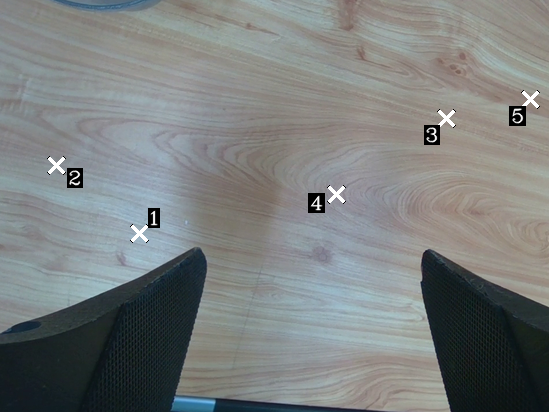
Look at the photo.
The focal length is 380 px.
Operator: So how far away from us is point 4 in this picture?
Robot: About 26.2 cm
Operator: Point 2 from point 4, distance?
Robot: About 17.6 cm
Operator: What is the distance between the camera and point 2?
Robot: About 23.8 cm
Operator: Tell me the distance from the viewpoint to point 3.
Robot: About 26.5 cm
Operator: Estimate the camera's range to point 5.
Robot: About 27.2 cm
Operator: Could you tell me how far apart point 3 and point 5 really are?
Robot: About 7.6 cm
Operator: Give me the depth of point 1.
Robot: About 24.8 cm
